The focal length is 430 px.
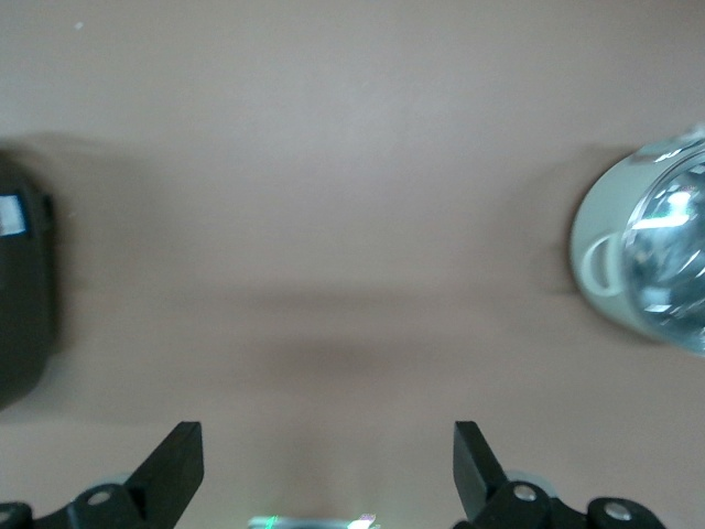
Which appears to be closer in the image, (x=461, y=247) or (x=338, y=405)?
(x=461, y=247)

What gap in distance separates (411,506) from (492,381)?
24.3 centimetres

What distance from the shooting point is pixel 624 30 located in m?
0.546

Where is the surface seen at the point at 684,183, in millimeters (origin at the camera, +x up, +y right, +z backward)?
(106, 407, -523)

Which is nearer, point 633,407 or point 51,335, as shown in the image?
point 51,335

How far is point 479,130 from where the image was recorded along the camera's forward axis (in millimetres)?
569

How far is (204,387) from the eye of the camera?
0.638 metres

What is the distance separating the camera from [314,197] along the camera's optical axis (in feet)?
1.922

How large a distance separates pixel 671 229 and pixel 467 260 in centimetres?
25.4

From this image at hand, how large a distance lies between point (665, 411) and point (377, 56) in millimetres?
671

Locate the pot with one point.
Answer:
(649,260)

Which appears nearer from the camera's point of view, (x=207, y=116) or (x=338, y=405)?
(x=207, y=116)

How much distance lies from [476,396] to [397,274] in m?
0.223

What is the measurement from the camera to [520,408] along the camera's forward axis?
2.113 ft

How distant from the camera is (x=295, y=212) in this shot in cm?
58.9

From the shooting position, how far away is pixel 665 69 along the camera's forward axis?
555 millimetres

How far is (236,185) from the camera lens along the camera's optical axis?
0.583m

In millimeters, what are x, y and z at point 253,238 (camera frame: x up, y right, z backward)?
(43, -142, -596)
